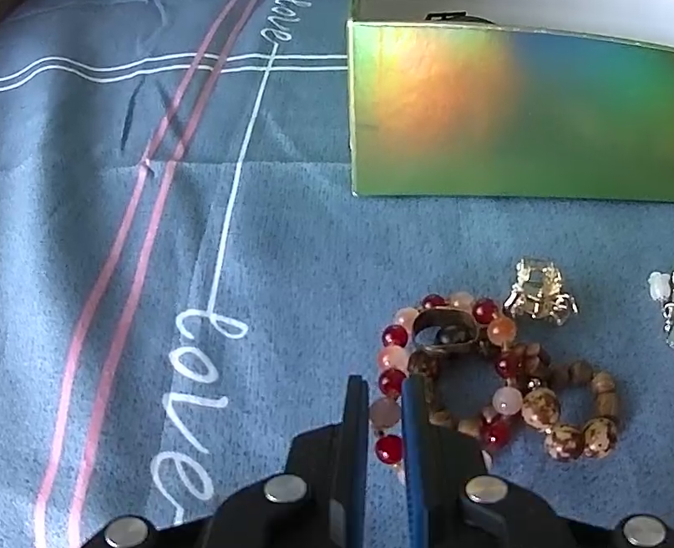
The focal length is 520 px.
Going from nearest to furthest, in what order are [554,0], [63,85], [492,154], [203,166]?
[492,154]
[203,166]
[63,85]
[554,0]

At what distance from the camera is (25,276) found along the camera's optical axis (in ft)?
0.603

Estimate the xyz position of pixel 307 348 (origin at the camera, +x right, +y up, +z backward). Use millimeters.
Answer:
(-9, -23, -161)

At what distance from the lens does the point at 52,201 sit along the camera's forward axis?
0.676 feet

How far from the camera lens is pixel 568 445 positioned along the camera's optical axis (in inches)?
4.98

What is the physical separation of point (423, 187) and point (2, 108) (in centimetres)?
28.1

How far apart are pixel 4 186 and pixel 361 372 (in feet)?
0.677

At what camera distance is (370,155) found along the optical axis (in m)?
0.180

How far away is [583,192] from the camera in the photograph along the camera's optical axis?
187 mm

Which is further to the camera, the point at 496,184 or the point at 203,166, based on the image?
the point at 203,166

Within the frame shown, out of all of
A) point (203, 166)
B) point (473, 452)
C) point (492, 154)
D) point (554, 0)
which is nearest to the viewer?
point (473, 452)

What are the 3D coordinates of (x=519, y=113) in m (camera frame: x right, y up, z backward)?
(0.061, 0.054, -0.160)

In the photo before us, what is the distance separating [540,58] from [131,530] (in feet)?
0.528

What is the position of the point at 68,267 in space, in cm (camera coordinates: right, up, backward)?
(-10.6, 0.2, -18.4)

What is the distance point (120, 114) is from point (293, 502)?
0.241 metres

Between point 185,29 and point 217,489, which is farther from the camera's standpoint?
point 185,29

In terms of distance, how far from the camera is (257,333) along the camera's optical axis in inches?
6.50

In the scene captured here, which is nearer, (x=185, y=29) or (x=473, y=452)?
(x=473, y=452)

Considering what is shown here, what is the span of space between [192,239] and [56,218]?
0.069 meters

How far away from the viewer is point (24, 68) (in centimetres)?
30.2

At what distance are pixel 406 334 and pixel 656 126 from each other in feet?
0.394

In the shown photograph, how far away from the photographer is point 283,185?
207mm

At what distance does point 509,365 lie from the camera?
0.137 meters
